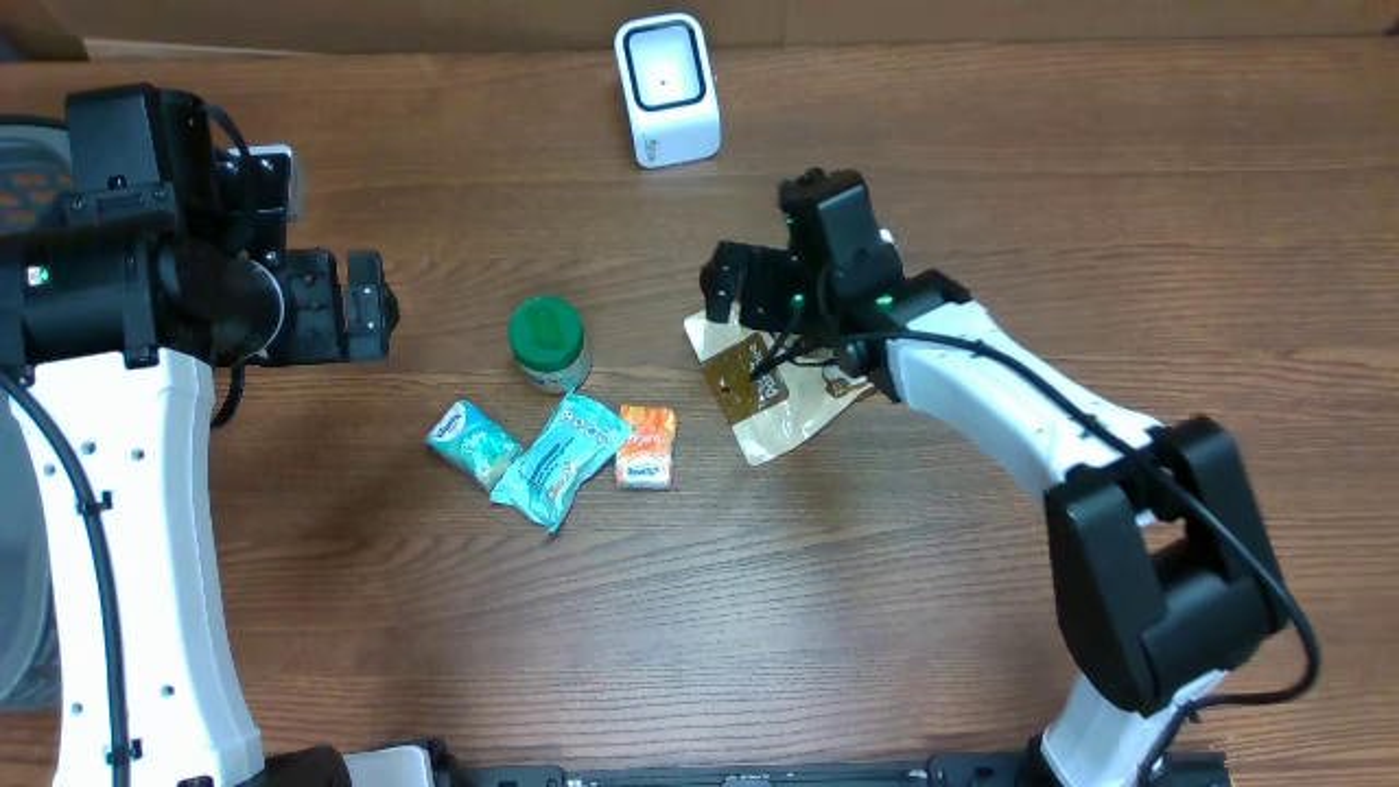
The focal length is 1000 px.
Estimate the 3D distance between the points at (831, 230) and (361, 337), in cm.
31.2
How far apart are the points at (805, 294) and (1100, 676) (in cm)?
35.5
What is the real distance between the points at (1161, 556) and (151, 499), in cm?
46.4
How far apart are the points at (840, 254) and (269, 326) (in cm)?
36.2
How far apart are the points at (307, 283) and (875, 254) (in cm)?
36.7
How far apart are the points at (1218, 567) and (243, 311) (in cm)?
50.1
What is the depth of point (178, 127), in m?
0.483
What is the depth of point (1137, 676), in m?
0.466
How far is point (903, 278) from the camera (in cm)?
69.9
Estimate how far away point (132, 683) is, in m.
0.379
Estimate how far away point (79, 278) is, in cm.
40.0
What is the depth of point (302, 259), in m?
0.583
